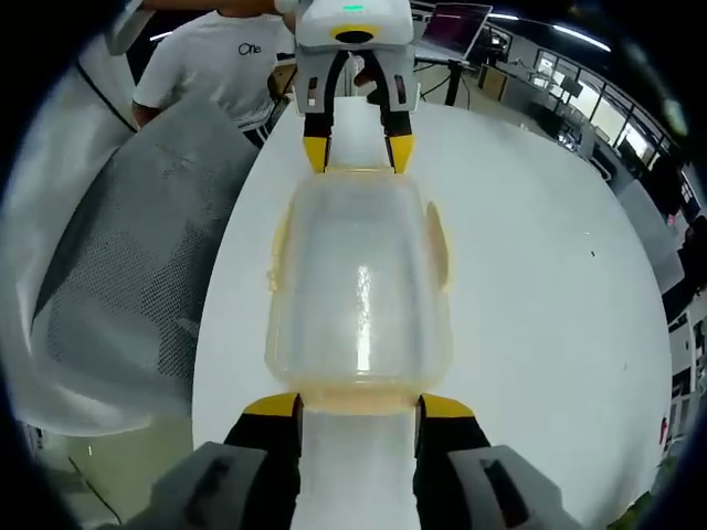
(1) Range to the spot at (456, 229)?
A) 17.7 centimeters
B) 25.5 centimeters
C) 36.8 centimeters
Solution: B
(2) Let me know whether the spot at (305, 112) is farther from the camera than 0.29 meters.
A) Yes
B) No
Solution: B
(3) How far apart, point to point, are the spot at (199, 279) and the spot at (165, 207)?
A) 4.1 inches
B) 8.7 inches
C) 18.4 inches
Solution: A
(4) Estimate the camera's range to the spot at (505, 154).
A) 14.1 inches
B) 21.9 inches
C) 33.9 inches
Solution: A
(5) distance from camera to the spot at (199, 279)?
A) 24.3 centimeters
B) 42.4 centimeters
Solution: A
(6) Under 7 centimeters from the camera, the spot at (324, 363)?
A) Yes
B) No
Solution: B
